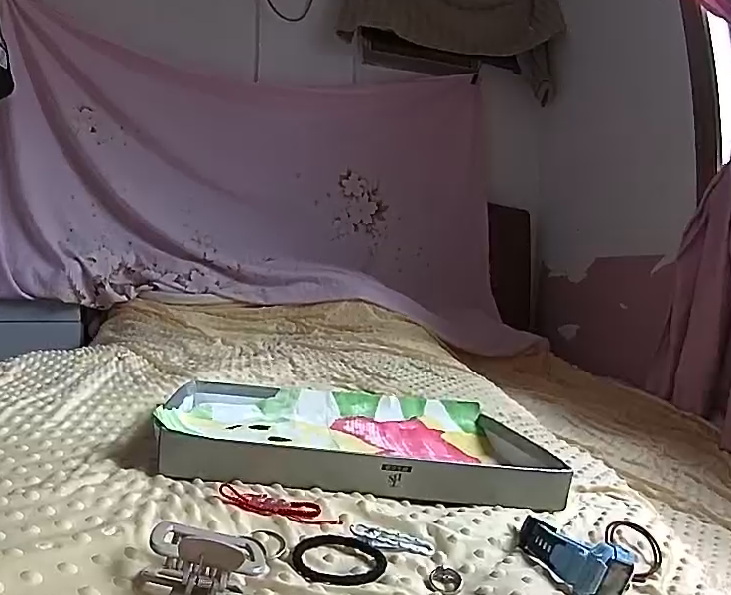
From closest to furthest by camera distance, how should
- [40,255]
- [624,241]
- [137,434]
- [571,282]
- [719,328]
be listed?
[137,434] → [719,328] → [40,255] → [624,241] → [571,282]

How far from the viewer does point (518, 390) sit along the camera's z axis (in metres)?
1.442

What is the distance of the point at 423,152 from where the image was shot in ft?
6.994

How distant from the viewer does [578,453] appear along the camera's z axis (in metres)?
0.697

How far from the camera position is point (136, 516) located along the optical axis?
1.114ft

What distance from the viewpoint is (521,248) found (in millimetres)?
2192

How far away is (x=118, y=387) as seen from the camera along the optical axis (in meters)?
0.667

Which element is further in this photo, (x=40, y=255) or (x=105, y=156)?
(x=105, y=156)

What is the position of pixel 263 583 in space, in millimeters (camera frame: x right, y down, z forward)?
(-52, 155, 304)

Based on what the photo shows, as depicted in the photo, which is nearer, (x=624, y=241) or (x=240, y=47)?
(x=624, y=241)

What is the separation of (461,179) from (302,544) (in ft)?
6.338

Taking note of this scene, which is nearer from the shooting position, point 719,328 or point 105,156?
point 719,328

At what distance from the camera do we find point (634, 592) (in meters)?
0.363

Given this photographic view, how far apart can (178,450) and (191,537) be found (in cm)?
16.6

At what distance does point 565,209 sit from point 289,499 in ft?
6.192

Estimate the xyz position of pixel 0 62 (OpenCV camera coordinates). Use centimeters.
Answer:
(-87.2, -68.1, 131.8)

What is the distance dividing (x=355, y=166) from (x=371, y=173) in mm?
58

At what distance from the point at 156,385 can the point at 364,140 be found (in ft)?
5.083

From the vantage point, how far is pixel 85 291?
1.485m

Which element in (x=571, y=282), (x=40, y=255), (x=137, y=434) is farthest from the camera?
(x=571, y=282)

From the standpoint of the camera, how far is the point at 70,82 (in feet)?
5.880

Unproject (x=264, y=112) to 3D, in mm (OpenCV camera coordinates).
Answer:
(-307, -638, 2013)

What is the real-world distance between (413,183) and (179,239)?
0.839 meters
